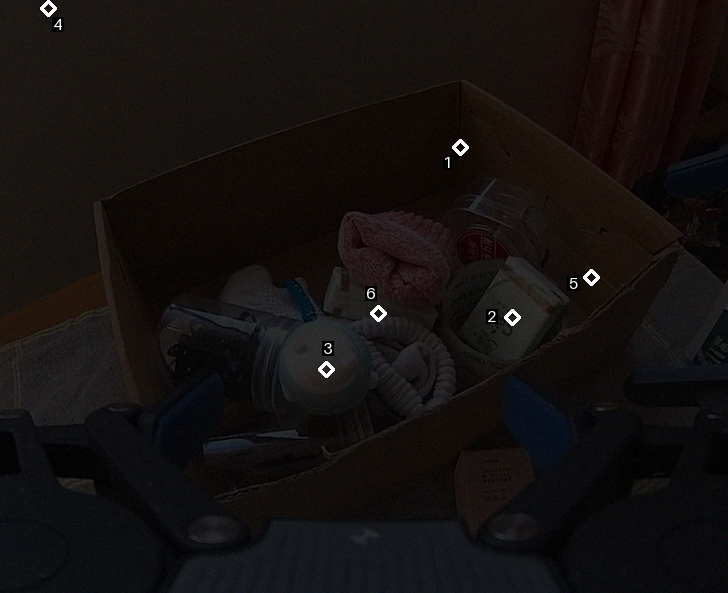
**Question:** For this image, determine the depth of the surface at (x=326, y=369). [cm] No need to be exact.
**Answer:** ~23 centimetres

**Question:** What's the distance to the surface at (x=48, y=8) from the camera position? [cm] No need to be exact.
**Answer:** ~40 centimetres

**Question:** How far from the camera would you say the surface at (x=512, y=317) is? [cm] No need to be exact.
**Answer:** ~30 centimetres

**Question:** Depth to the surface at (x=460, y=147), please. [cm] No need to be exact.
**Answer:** ~41 centimetres

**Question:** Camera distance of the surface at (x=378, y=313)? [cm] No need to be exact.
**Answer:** ~29 centimetres

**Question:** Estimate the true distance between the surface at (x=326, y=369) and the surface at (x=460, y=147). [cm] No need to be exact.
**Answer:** ~26 centimetres

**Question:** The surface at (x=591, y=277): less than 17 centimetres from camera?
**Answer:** no

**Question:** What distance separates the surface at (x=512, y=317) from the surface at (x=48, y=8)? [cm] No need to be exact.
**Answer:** ~53 centimetres

